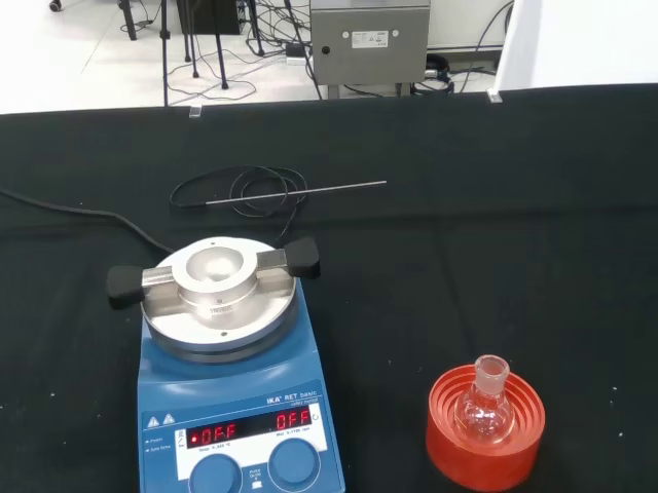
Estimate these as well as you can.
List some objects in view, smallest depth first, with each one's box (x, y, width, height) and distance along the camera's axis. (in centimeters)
- red plastic flask holder: [426, 365, 119, 127]; 50.1 cm
- blue hotplate stirrer: [108, 237, 236, 256]; 53.6 cm
- gray metal box: [310, 0, 120, 85]; 221.0 cm

